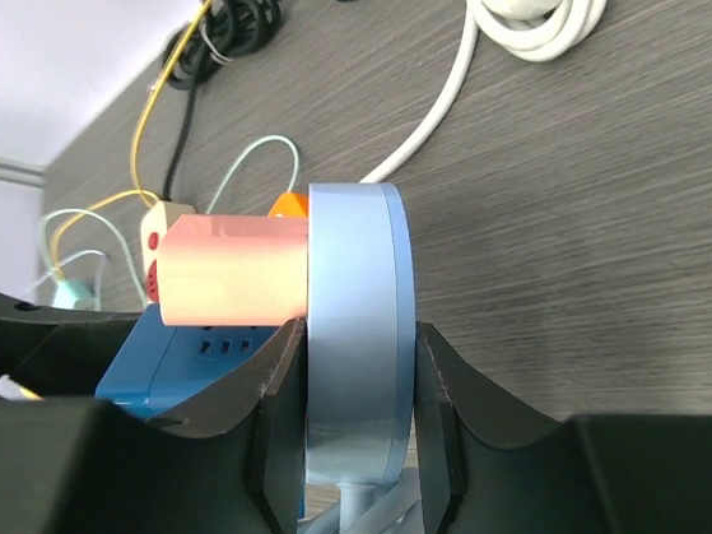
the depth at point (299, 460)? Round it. It's 5 in away.
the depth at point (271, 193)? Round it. It's 14 in away.
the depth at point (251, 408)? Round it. It's 3 in away.
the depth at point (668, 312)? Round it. It's 7 in away.
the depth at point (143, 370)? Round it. It's 6 in away.
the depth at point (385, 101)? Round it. It's 11 in away.
